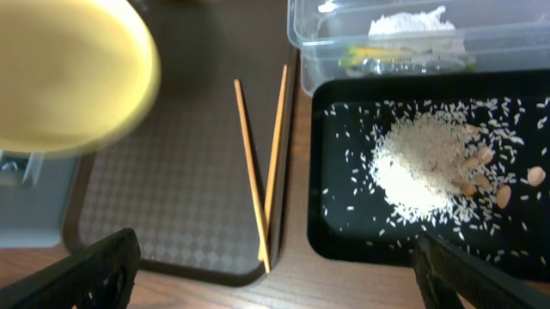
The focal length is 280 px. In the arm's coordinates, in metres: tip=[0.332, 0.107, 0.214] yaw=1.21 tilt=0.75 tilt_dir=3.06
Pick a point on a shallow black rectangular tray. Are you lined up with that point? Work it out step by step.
Shallow black rectangular tray: pixel (342, 228)
Going straight down, the gripper lands at: (323, 243)
Gap right in the picture ≈ 0.020 m
Gap up in the picture ≈ 0.015 m
Picture right, in the arm's axes = (cos(yaw), sin(yaw)) = (cos(1.21), sin(1.21)) = (0.353, 0.936)
Picture up, in the arm's axes = (-sin(yaw), cos(yaw)) = (-0.936, 0.353)
Move = gap right · picture right + gap up · picture up = 0.020 · (0.353, 0.936) + 0.015 · (-0.936, 0.353) = (-0.007, 0.024) m
Target = tip + move = (0.332, 0.107) + (-0.007, 0.024) = (0.325, 0.131) m
Distance to move = √((-0.007)² + 0.024²) = 0.025 m
Lined up (within 0.02 m)? 0.025 ≥ 0.02, so no
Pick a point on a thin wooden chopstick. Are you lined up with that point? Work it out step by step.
Thin wooden chopstick: pixel (259, 211)
Going straight down, the gripper lands at: (323, 243)
Gap right in the picture ≈ -0.070 m
Gap up in the picture ≈ 0.033 m
Picture right, in the arm's axes = (cos(yaw), sin(yaw)) = (cos(1.21), sin(1.21)) = (0.353, 0.936)
Picture up, in the arm's axes = (-sin(yaw), cos(yaw)) = (-0.936, 0.353)
Move = gap right · picture right + gap up · picture up = -0.070 · (0.353, 0.936) + 0.033 · (-0.936, 0.353) = (-0.056, -0.054) m
Target = tip + move = (0.332, 0.107) + (-0.056, -0.054) = (0.276, 0.053) m
Distance to move = √((-0.056)² + (-0.054)²) = 0.078 m
Lined up (within 0.02 m)? 0.078 ≥ 0.02, so no
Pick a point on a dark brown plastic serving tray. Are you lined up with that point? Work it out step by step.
Dark brown plastic serving tray: pixel (163, 185)
Going straight down, the gripper lands at: (323, 243)
Gap right in the picture ≈ -0.203 m
Gap up in the picture ≈ 0.069 m
Picture right, in the arm's axes = (cos(yaw), sin(yaw)) = (cos(1.21), sin(1.21)) = (0.353, 0.936)
Picture up, in the arm's axes = (-sin(yaw), cos(yaw)) = (-0.936, 0.353)
Move = gap right · picture right + gap up · picture up = -0.203 · (0.353, 0.936) + 0.069 · (-0.936, 0.353) = (-0.136, -0.166) m
Target = tip + move = (0.332, 0.107) + (-0.136, -0.166) = (0.196, -0.059) m
Distance to move = √((-0.136)² + (-0.166)²) = 0.215 m
Lined up (within 0.02 m)? 0.215 ≥ 0.02, so no
